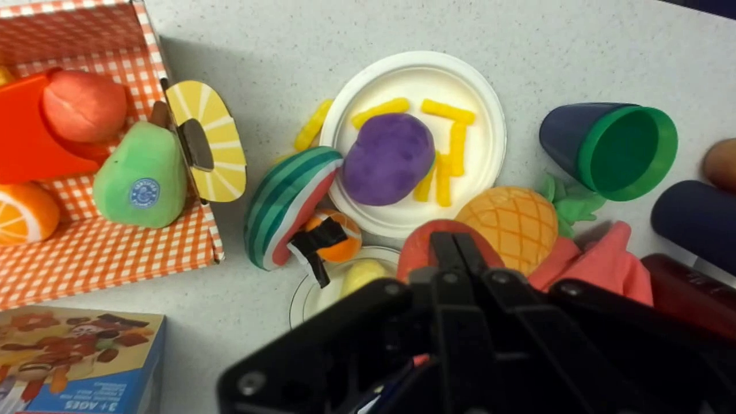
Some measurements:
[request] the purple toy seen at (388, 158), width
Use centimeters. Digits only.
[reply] 6.4
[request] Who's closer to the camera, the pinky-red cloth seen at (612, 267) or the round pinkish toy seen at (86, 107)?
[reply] round pinkish toy
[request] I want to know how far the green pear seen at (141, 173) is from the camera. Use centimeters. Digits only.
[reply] 30.3
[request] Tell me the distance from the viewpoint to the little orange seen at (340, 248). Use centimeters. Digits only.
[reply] 36.7
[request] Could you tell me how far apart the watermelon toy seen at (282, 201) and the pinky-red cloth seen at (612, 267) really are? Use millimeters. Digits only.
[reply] 340
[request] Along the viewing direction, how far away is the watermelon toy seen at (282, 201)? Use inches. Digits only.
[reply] 13.2
